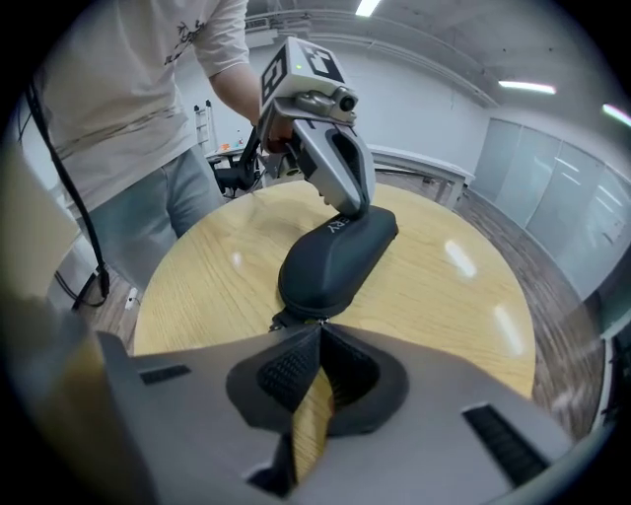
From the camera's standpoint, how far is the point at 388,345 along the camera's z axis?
7.0 centimetres

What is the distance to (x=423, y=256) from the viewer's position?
179 mm

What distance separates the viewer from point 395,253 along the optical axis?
0.611 ft

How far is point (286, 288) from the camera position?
118 millimetres

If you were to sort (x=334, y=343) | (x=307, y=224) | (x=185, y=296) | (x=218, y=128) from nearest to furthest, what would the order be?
(x=334, y=343) < (x=185, y=296) < (x=307, y=224) < (x=218, y=128)

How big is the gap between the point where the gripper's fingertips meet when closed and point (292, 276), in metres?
0.04

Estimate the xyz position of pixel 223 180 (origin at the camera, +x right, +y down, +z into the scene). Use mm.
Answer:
(-1262, -896, 1641)

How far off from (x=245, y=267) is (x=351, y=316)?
0.14 meters

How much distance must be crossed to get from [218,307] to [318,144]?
0.18 m

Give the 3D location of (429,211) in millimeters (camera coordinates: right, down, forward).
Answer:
(239, -83, 278)

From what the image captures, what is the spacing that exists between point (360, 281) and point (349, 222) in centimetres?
5.6

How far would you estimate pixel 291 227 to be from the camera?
232 millimetres

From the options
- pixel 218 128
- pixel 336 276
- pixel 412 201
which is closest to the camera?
pixel 336 276

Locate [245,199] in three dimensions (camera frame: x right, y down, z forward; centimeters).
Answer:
(-17.5, -11.7, 31.7)

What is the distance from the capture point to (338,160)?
0.12 m

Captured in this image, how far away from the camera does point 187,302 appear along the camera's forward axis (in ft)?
0.43

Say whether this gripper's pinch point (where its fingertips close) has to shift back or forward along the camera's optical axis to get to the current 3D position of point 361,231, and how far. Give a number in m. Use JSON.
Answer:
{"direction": "forward", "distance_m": 0.030}

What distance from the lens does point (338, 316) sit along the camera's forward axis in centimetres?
13.1

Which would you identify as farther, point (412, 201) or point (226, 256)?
point (412, 201)

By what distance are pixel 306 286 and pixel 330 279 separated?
0.064 ft

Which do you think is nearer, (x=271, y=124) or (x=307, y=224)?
(x=271, y=124)

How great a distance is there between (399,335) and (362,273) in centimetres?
6.5

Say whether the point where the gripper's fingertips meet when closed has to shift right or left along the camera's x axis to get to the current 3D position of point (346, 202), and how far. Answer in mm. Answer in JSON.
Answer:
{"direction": "right", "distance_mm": 30}

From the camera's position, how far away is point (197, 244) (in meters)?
0.21

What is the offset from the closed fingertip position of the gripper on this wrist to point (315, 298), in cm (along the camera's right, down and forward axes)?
(0.4, -1.7, 0.1)

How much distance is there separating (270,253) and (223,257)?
0.07m

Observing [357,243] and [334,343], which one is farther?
[357,243]
